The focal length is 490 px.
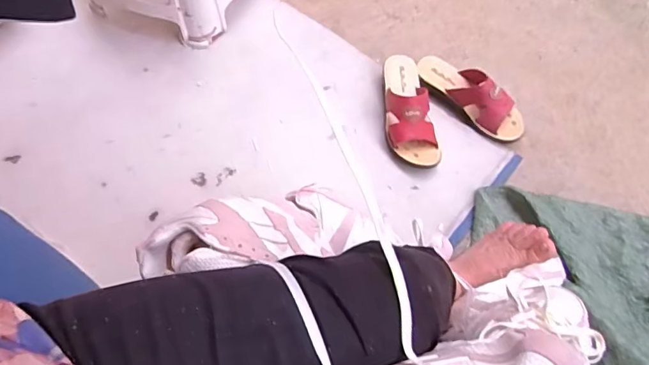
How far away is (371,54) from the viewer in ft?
3.225

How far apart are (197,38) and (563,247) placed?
765 millimetres

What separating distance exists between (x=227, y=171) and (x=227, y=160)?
0.071 feet

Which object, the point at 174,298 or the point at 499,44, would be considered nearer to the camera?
the point at 174,298

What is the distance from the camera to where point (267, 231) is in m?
0.541

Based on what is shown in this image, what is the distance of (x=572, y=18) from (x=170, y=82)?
853mm

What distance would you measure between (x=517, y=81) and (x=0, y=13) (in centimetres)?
88.9

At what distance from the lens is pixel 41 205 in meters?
0.796

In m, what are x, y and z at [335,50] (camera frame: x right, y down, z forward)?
(0.021, -0.260, 0.960)

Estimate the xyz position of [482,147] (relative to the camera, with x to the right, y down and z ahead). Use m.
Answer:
(0.286, -0.064, 0.882)

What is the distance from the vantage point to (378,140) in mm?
874

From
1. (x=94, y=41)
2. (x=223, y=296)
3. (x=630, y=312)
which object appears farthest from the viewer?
(x=94, y=41)

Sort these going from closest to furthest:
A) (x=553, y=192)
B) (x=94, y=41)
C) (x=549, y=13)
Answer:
(x=553, y=192), (x=94, y=41), (x=549, y=13)

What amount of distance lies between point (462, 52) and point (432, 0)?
14.9cm

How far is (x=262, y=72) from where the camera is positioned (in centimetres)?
94.6

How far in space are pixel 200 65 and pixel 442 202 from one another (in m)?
0.527

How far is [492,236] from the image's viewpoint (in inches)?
28.68

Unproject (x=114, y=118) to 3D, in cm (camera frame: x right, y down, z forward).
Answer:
(-38.4, -11.7, 88.8)

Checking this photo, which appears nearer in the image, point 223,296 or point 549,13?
point 223,296

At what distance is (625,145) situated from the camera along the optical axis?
91.9 cm

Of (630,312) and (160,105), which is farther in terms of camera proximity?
(160,105)

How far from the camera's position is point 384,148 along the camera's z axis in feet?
2.859

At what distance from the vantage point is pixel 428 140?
33.22 inches
